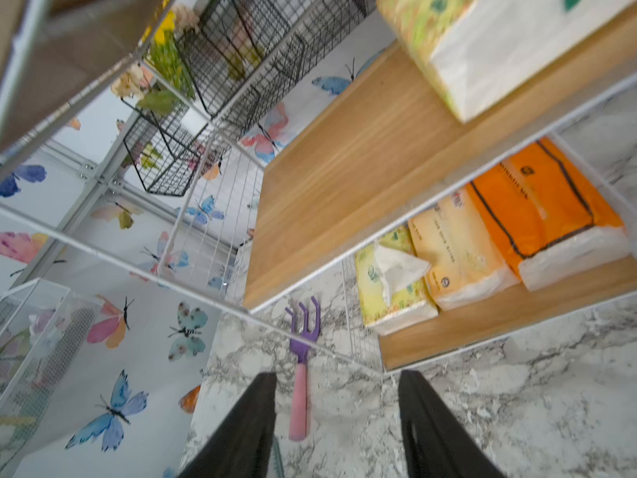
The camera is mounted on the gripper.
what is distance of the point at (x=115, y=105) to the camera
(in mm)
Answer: 566
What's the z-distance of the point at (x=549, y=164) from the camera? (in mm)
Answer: 261
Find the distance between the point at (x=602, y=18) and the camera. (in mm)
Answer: 110
